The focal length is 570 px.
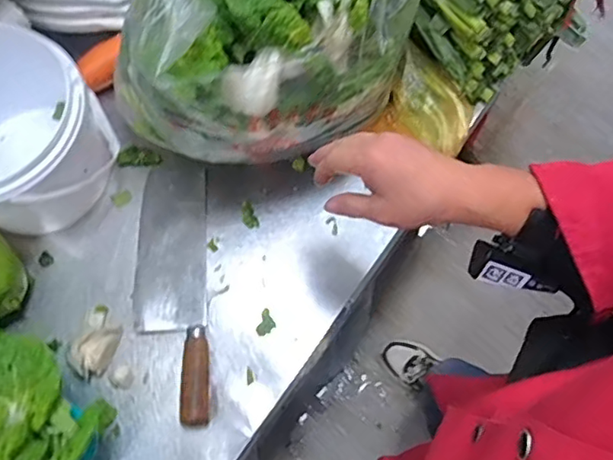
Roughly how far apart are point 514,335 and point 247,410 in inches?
41.67

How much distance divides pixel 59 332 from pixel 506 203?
505 mm

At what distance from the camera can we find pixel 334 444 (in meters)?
1.38

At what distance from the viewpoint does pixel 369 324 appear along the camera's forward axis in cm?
147.1

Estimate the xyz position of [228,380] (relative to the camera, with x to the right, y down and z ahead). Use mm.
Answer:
(-88, 168, 637)

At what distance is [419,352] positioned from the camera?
4.601ft

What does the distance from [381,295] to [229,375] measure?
89.8cm

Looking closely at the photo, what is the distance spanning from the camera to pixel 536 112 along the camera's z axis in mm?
1750

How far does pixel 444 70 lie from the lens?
2.321ft

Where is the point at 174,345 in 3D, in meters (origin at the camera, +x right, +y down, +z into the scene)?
(-0.148, 0.130, 0.642)

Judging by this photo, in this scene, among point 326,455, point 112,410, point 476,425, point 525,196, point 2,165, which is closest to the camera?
point 476,425

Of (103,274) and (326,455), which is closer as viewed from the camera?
(103,274)

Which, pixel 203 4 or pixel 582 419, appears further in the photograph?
pixel 203 4

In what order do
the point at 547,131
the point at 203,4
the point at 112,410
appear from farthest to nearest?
the point at 547,131, the point at 112,410, the point at 203,4

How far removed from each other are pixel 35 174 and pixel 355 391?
1033 millimetres

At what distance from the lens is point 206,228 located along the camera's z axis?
700 millimetres

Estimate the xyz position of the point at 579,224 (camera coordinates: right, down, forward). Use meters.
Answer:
(0.191, -0.004, 0.399)

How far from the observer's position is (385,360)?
4.663 ft

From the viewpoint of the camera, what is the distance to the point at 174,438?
619mm

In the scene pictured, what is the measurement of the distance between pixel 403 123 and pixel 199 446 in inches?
17.50

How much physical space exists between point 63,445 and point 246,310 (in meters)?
0.24

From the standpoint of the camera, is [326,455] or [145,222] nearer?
[145,222]

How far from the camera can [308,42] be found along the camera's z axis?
538 millimetres
